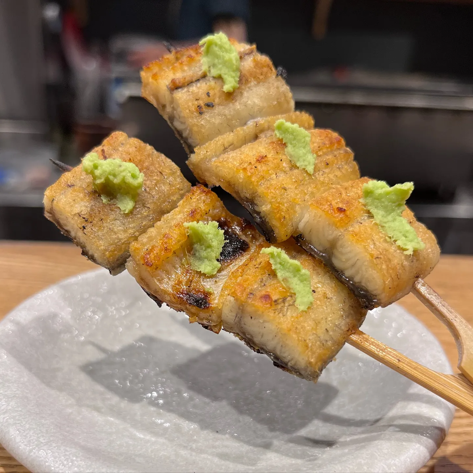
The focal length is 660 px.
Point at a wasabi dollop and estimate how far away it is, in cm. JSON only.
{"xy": [392, 213], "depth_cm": 19.7}
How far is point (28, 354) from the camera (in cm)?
23.6
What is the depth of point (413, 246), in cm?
19.3
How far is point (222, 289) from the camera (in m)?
0.199
